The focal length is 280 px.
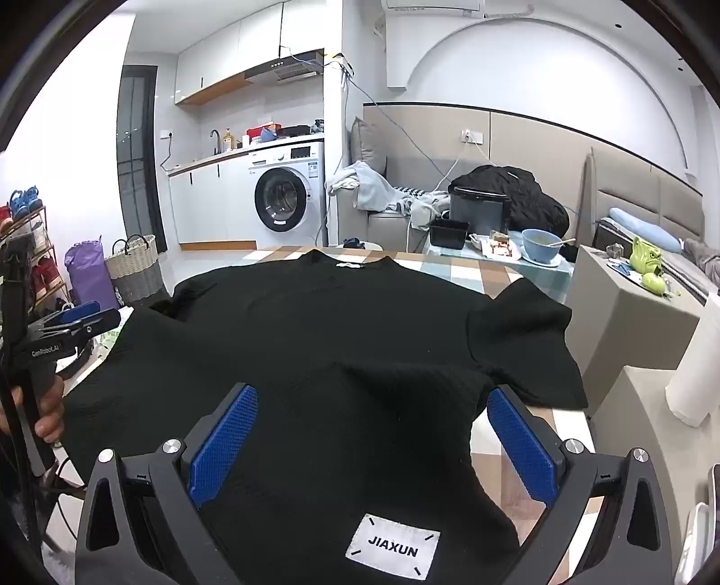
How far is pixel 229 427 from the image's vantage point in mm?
86

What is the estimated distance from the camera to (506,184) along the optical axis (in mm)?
1703

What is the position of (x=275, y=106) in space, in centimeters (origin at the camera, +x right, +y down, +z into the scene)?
(-106.3, -227.7, 231.8)

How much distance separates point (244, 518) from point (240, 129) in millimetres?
3573

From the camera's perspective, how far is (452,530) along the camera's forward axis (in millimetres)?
150

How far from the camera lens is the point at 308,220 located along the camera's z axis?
6.874ft

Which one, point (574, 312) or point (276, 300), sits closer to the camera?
point (276, 300)

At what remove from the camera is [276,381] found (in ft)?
0.956

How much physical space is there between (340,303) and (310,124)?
8.611 ft

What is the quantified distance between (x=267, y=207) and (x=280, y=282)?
190.0 centimetres

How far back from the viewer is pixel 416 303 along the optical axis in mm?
439

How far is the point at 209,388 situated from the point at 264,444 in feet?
0.352

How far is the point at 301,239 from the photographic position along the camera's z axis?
2.182 meters

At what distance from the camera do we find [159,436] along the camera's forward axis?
198 mm

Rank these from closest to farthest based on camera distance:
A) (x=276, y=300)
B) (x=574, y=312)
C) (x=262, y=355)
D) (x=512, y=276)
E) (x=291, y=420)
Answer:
(x=291, y=420), (x=262, y=355), (x=276, y=300), (x=512, y=276), (x=574, y=312)

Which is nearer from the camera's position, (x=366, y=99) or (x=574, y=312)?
(x=574, y=312)

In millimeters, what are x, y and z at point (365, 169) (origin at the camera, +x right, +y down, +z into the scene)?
(-34, -953, 1689)

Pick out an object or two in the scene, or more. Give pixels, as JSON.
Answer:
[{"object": "grey side cabinet", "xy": [639, 315]}]
